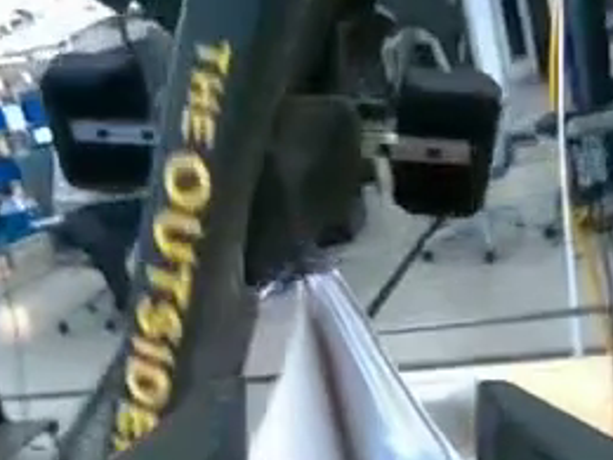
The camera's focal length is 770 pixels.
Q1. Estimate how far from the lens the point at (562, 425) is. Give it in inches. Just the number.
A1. 3.5

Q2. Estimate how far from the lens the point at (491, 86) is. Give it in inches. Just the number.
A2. 11.8

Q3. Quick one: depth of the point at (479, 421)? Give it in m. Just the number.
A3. 0.104

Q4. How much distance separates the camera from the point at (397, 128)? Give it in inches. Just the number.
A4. 12.1

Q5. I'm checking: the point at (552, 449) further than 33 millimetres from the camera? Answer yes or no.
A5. Yes

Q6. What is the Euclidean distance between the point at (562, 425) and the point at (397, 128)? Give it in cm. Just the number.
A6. 22.9

